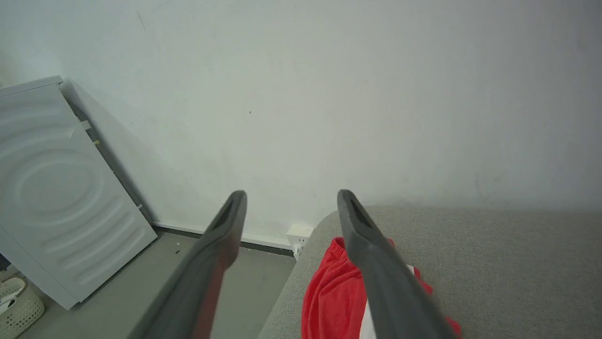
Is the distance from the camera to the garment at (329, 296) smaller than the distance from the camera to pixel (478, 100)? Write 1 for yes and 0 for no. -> 1
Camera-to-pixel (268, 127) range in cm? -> 58.4
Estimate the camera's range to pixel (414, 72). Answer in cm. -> 37.9
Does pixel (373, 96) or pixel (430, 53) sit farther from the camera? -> pixel (373, 96)
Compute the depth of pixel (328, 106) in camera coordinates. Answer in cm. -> 47.7
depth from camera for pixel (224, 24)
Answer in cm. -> 48.8
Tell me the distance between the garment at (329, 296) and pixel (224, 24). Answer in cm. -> 54.0
